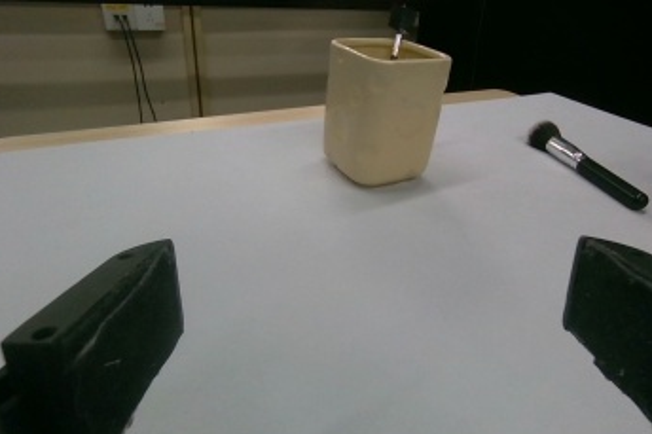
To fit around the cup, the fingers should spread 4 inches.
